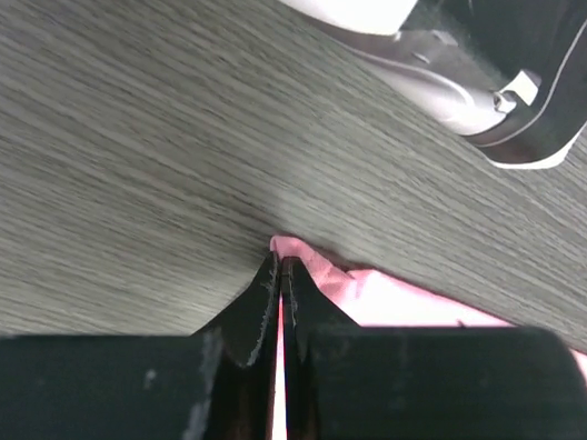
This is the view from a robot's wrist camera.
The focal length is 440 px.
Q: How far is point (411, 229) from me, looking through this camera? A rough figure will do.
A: 16 cm
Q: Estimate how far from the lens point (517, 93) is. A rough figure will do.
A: 9 cm
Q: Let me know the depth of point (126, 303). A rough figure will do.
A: 15 cm
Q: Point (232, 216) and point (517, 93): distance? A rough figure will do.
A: 9 cm
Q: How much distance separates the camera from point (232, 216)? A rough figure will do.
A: 14 cm
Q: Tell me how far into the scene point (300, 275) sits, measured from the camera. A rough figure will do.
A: 12 cm
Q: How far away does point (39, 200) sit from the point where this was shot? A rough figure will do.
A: 12 cm
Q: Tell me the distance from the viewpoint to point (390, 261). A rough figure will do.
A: 16 cm
